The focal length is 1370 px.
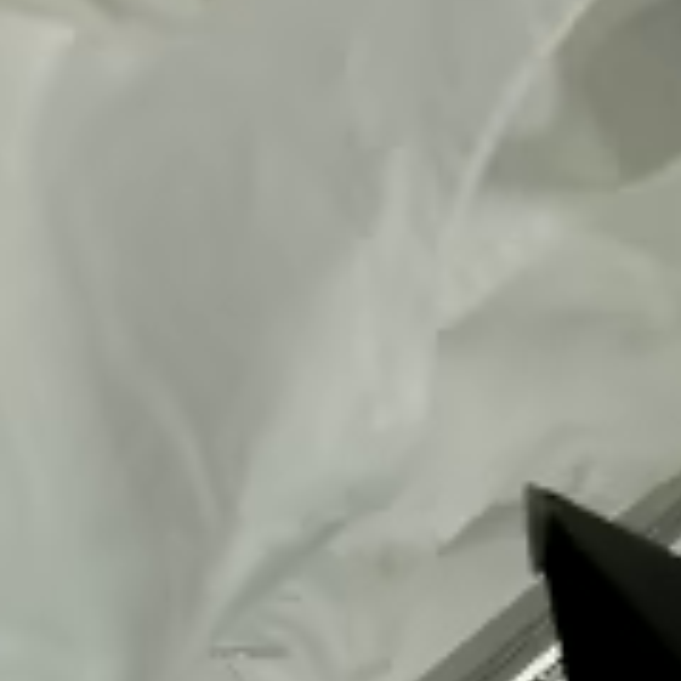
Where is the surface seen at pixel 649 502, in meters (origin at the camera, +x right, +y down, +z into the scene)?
(0.112, 0.059, 0.507)

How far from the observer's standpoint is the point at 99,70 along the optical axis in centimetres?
38.8

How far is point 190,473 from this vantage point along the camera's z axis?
36.8 centimetres

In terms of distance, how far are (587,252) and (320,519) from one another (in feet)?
0.481

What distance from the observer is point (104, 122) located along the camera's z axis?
389mm

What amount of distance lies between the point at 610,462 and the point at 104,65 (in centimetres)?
23.0

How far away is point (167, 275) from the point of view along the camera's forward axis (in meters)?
0.380

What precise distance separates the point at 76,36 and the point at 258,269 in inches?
3.33

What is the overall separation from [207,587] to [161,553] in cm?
1.5

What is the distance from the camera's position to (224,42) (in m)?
0.403

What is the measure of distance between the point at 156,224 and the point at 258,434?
67 mm

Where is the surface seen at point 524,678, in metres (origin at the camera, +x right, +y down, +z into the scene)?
(0.064, 0.119, 0.485)

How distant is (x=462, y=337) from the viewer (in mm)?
444

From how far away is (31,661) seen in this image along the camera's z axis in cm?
34.4

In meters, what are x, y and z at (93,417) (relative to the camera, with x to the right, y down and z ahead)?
(-0.067, 0.021, 0.367)

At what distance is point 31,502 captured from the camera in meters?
0.352

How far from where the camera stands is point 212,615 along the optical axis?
0.362m

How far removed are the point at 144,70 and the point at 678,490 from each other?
25.4 cm
